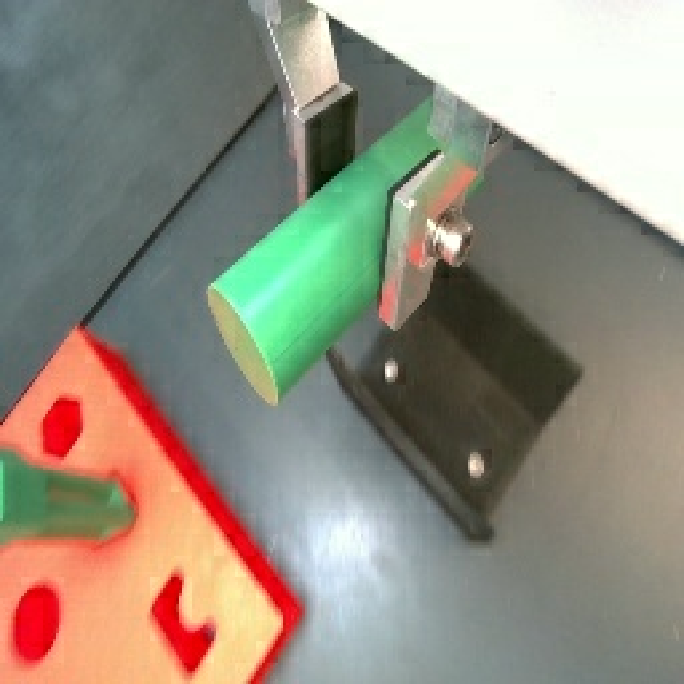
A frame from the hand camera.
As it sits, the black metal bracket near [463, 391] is 6.4 centimeters tall.
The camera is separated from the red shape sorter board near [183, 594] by 25.5 centimeters.
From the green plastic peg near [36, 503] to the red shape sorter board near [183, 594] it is 9.6 centimeters.
